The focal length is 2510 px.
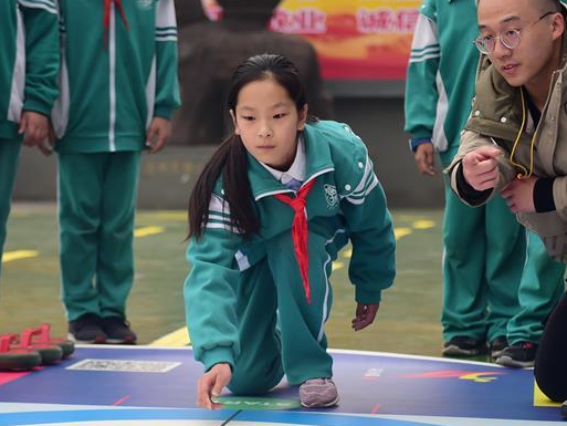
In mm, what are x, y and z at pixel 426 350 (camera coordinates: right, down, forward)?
(482, 463, 8491)

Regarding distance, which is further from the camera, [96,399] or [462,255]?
[462,255]

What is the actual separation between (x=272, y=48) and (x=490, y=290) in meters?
12.2

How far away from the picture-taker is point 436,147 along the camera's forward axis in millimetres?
8728

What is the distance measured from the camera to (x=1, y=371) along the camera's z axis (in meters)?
7.35

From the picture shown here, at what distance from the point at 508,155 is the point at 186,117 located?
14.9 m

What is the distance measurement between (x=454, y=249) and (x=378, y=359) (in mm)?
778

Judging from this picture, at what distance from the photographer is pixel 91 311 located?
8.79 m

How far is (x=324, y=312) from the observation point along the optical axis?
659cm

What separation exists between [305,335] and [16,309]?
395cm

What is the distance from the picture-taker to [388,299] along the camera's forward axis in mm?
10874

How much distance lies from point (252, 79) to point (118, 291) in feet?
9.44

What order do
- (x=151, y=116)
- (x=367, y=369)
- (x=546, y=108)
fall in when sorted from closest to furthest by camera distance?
1. (x=546, y=108)
2. (x=367, y=369)
3. (x=151, y=116)

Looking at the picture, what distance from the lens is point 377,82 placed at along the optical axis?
2100 cm

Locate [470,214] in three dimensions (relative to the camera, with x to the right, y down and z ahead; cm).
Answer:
(63, 0, 844)

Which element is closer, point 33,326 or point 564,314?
point 564,314

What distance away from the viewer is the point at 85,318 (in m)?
8.77

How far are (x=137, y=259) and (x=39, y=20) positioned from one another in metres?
5.21

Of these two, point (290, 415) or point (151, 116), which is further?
point (151, 116)

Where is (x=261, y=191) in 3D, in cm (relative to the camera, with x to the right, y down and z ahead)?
(-6, -5, 634)

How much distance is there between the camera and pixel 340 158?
654cm

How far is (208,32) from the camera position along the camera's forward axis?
20.8m

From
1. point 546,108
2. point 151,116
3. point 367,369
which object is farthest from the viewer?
point 151,116
